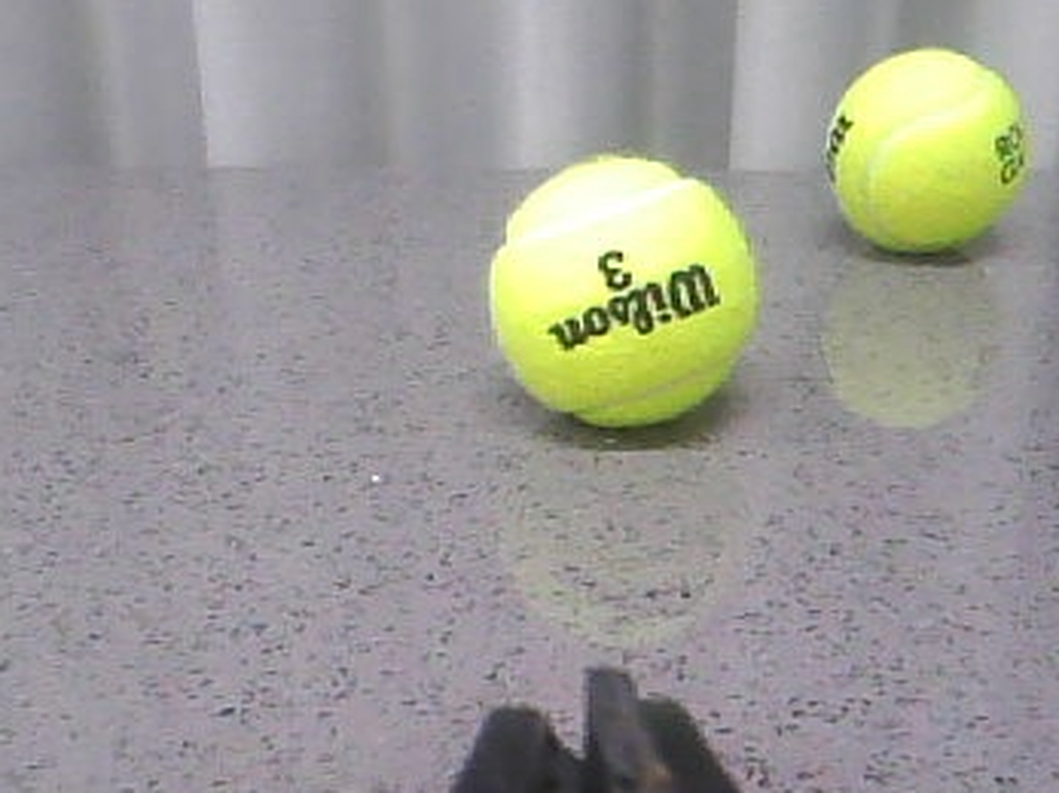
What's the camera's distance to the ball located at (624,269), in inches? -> 14.0 inches or so.
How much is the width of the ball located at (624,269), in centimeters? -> Looks like 6.6 centimeters.
